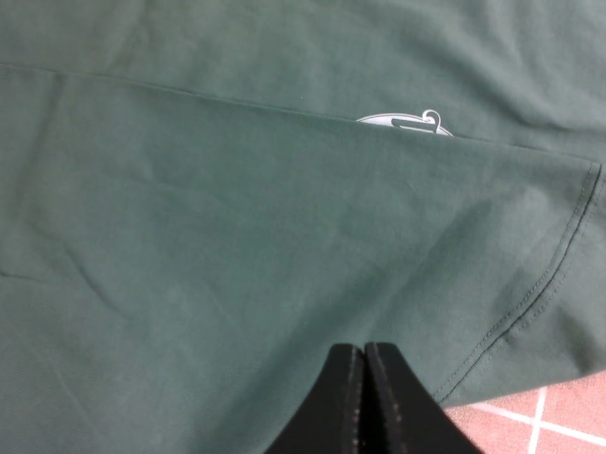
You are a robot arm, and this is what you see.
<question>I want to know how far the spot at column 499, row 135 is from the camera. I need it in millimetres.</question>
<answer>274 mm</answer>
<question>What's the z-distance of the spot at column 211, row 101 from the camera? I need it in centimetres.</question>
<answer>29.2 cm</answer>
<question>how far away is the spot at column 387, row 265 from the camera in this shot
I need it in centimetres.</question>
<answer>25.7 cm</answer>
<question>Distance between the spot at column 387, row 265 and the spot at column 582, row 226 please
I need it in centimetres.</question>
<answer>9.1 cm</answer>
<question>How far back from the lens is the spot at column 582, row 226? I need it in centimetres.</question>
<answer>25.5 cm</answer>
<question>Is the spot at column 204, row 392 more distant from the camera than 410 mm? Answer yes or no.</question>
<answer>no</answer>
